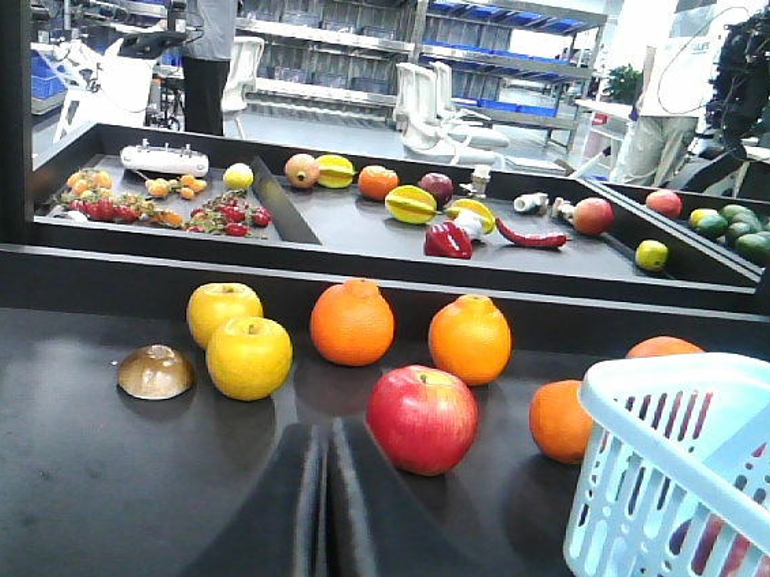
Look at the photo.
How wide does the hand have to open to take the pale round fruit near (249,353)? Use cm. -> 8.7 cm
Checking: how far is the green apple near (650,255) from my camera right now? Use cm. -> 133.8 cm
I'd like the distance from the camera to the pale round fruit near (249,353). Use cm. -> 67.7 cm
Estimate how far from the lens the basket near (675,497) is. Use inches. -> 16.6 in
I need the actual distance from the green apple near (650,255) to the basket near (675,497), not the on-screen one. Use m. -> 1.030 m
